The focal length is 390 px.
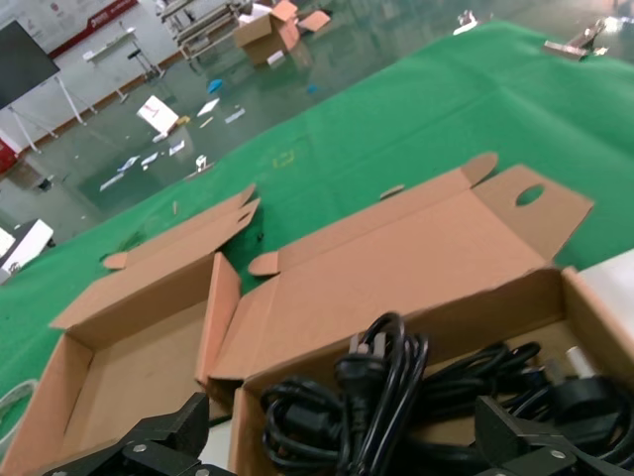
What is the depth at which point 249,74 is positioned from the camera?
420.8cm

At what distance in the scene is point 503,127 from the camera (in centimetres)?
46.0

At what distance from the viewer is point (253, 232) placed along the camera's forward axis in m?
0.554

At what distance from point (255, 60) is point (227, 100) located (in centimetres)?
63.6

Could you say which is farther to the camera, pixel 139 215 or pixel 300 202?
pixel 139 215

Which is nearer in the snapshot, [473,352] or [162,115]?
[473,352]

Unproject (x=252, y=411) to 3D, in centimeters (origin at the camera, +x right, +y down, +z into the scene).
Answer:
(-5.2, 13.2, 30.0)

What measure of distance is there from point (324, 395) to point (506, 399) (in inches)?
4.73

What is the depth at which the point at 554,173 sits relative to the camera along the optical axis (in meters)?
0.376

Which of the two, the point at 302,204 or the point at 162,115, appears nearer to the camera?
the point at 302,204

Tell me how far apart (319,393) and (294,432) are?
31mm

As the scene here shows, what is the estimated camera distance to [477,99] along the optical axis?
52.9 cm

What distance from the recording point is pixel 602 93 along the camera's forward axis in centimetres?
42.1

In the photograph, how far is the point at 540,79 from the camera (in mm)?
492

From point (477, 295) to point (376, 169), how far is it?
0.960ft

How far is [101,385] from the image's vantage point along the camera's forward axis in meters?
0.468

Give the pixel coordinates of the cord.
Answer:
[387, 397]

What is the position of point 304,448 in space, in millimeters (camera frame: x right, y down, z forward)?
(-9, 133, 247)
